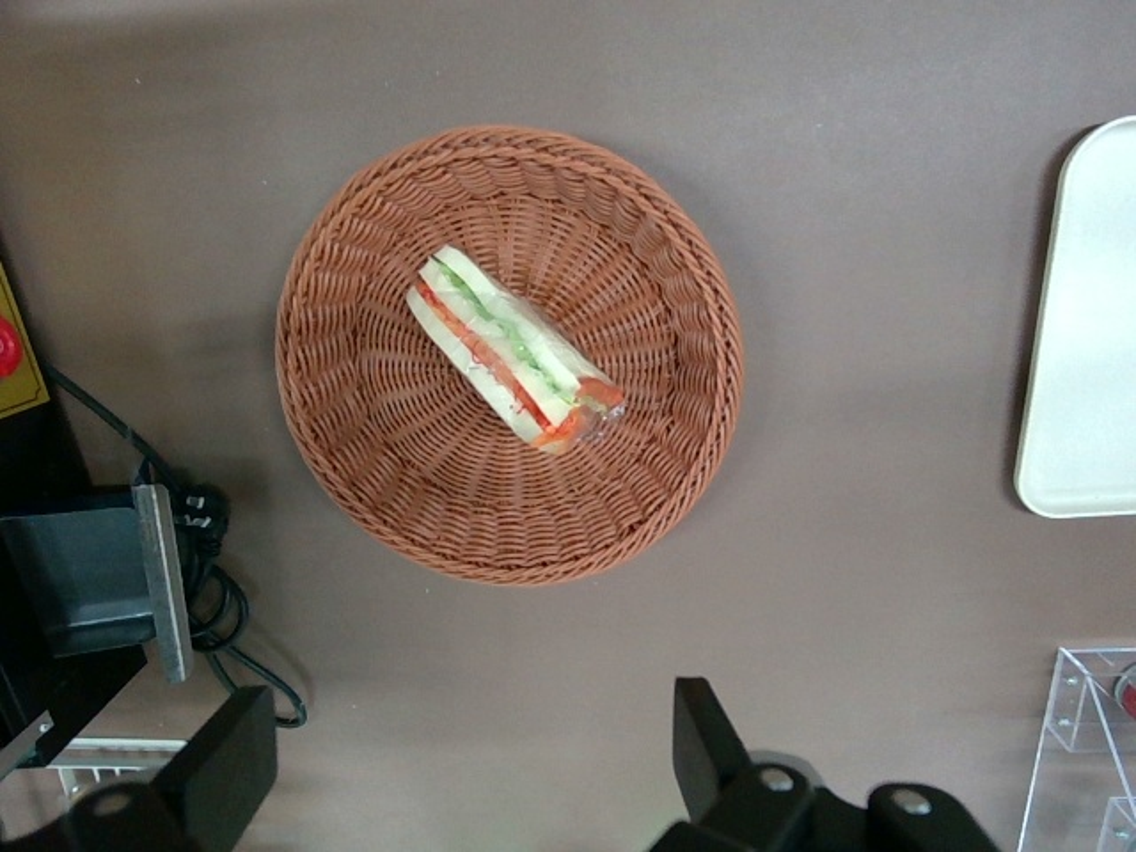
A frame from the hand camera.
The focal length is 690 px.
Prompt: If the left arm grips the basket seen at (355,444) across its width and the right arm grips the sandwich the same way, which arm's gripper is open narrower, left arm or right arm?
Response: right arm

Prompt: Which side of the tray seen at (1083,338) do I nudge, left or right, so it ends up farther from the middle of the image?
Response: left

Prompt: If the tray seen at (1083,338) were pushed directly away from the centre of the photo, which way would it move in the image, right or left?
Response: right

Prompt: If the image were mirrored left to right before planning, on which side, left or right, would the basket seen at (355,444) appear?
Response: right

